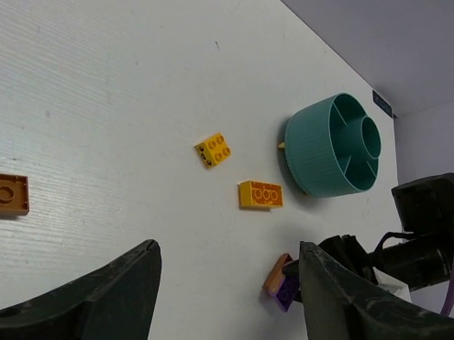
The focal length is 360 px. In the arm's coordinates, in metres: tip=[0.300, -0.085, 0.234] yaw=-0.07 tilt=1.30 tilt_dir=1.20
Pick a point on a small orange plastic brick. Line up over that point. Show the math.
Small orange plastic brick: pixel (213, 150)
Spot straight below the gripper: (43, 278)
Gap right in the picture ≈ 0.157 m
Gap up in the picture ≈ 0.159 m
Picture right, in the arm's axes = (cos(yaw), sin(yaw)) = (cos(-0.07), sin(-0.07)) = (0.998, -0.070)
Picture up, in the arm's axes = (-sin(yaw), cos(yaw)) = (0.070, 0.998)
Move = gap right × picture right + gap up × picture up = 0.157 × (0.998, -0.070) + 0.159 × (0.070, 0.998) = (0.168, 0.148) m
Goal = tip + move = (0.300, -0.085) + (0.168, 0.148) = (0.468, 0.063) m
Distance to move = √(0.168² + 0.148²) = 0.224 m
Lined up to begin with (within 0.02 m)? 0.224 ≥ 0.02, so no
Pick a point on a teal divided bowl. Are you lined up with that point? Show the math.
Teal divided bowl: pixel (333, 141)
Spot straight below the gripper: (43, 278)
Gap right in the picture ≈ 0.332 m
Gap up in the picture ≈ 0.214 m
Picture right, in the arm's axes = (cos(yaw), sin(yaw)) = (cos(-0.07), sin(-0.07)) = (0.998, -0.070)
Picture up, in the arm's axes = (-sin(yaw), cos(yaw)) = (0.070, 0.998)
Move = gap right × picture right + gap up × picture up = 0.332 × (0.998, -0.070) + 0.214 × (0.070, 0.998) = (0.346, 0.190) m
Goal = tip + move = (0.300, -0.085) + (0.346, 0.190) = (0.646, 0.105) m
Distance to move = √(0.346² + 0.190²) = 0.395 m
Lined up (within 0.02 m)? 0.395 ≥ 0.02, so no
